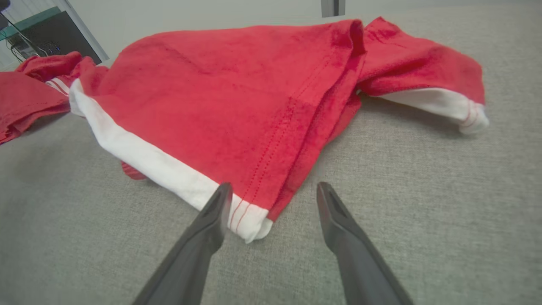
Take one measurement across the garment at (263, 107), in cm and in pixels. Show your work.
Actual size ≈ 24.2 cm
Opposite edges: (128, 175), (408, 35)
Size in the image = sqrt((408 - 128)^2 + (175 - 35)^2) = 313 px
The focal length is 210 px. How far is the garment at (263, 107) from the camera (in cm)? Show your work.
Depth = focal length * actual size / size in the image = 210 * 24.2 / 313 = 16.2 cm
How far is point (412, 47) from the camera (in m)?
0.140
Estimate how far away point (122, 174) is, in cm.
17.4
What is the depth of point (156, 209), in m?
0.145
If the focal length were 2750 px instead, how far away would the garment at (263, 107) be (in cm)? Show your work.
Depth = focal length * actual size / size in the image = 2750 * 24.2 / 313 = 212.6 cm
